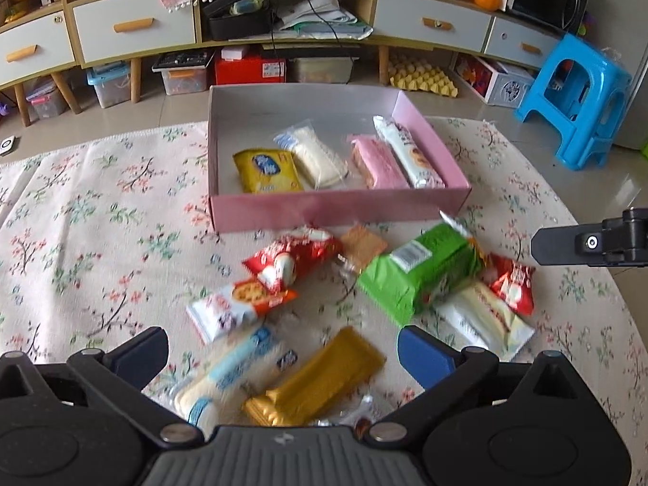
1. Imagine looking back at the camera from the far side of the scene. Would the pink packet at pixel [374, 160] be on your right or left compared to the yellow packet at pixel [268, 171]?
Left
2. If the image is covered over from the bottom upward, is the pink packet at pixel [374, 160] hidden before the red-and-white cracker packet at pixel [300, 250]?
No
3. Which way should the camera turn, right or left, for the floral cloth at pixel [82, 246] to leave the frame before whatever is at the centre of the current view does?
Right
